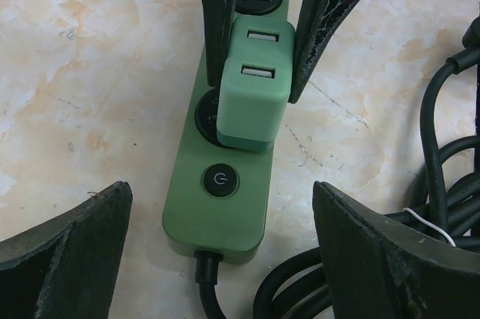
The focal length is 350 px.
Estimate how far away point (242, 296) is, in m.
0.17
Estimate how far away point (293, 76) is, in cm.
13.4
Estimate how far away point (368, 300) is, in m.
0.09
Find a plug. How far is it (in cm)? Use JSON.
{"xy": [250, 89], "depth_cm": 12.5}
